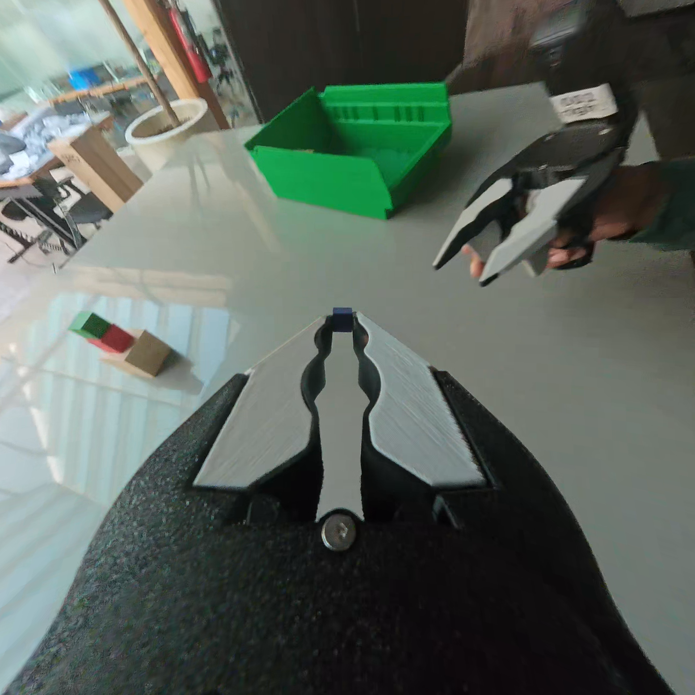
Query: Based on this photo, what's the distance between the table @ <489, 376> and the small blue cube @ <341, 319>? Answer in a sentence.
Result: The distance of the table @ <489, 376> from the small blue cube @ <341, 319> is about 22.5 cm.
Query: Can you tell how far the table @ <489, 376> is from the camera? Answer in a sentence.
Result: Relative to the camera, the table @ <489, 376> sits at a depth of 30.5 cm.
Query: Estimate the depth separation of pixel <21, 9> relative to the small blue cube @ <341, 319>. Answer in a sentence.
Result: The range offset of pixel <21, 9> beyond the small blue cube @ <341, 319> is 308.8 cm.
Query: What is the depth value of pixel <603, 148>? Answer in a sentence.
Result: From the viewpoint of this photo, pixel <603, 148> is 21.6 cm away.
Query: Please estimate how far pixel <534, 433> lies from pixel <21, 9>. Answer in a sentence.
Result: The Euclidean distance from pixel <534, 433> to pixel <21, 9> measures 613.9 cm.
